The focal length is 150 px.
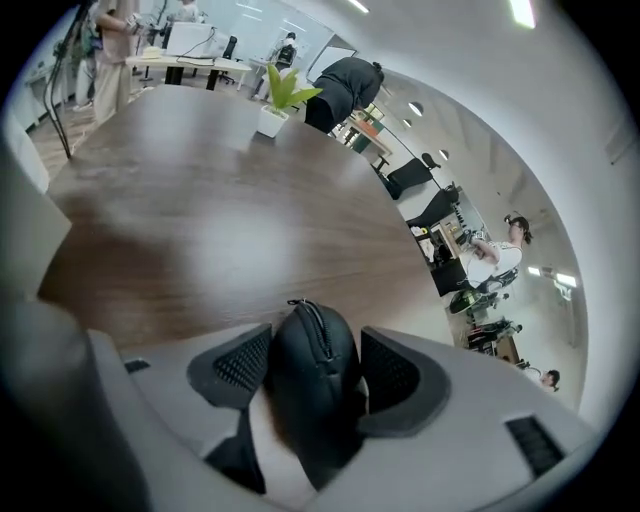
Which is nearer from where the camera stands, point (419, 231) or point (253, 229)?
point (253, 229)

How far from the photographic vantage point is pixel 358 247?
0.228 meters

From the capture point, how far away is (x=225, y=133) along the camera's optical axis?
18.4 cm

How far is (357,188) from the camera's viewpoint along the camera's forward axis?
34.5cm

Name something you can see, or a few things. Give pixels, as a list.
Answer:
- black zippered oval glasses case [314, 380]

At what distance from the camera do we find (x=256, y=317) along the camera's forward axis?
10.7cm

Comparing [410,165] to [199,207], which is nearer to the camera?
[199,207]

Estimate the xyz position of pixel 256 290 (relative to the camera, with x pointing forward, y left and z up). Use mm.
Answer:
(117, 50, -31)

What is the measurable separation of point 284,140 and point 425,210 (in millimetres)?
1740

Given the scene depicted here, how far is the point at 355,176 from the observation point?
383mm

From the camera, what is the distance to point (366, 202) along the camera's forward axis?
33.7cm

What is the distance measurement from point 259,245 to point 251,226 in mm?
22

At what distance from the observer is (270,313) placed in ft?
0.376

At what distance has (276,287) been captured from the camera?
0.421 ft

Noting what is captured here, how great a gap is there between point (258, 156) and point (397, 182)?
80.62 inches

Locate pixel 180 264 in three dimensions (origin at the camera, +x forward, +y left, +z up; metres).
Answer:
(0.090, 0.103, -0.009)

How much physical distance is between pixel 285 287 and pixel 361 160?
2.031 ft
